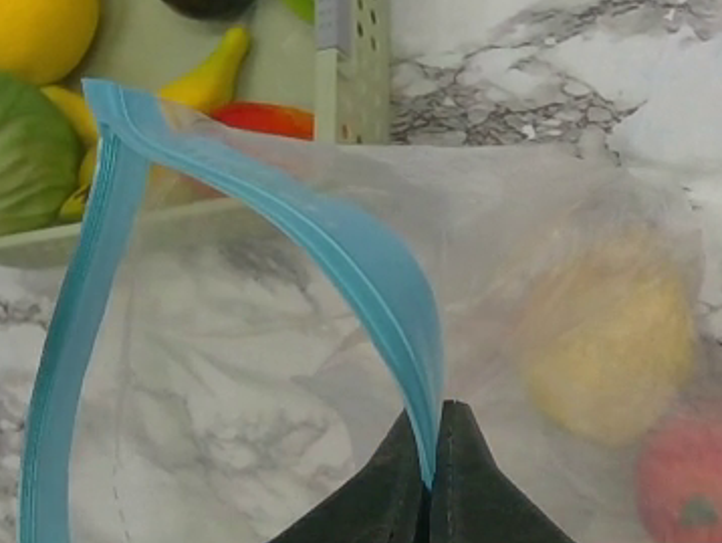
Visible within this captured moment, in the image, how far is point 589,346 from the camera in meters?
0.322

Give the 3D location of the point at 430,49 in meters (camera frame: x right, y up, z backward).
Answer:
(0.038, 0.119, -0.431)

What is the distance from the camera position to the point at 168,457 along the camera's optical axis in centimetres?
46.4

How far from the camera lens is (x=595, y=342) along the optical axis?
12.66 inches

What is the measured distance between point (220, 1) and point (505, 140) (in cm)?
18.6

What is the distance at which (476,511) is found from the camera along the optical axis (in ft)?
0.293

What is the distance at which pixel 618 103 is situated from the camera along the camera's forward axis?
1.227 ft

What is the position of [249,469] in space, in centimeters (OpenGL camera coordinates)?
(-6.0, -10.8, -43.8)

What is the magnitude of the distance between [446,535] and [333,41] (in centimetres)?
30.6

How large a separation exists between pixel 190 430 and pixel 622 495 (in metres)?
0.247

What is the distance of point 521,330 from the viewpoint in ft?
1.074

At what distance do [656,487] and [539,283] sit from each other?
0.099 meters

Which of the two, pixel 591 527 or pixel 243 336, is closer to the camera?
pixel 591 527

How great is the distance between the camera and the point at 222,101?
0.471 m

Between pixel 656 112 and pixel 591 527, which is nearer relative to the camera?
pixel 591 527

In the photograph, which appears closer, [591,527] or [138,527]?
[591,527]

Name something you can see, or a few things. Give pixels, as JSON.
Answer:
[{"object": "zipper", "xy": [307, 219]}]

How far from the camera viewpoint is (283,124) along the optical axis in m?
0.407
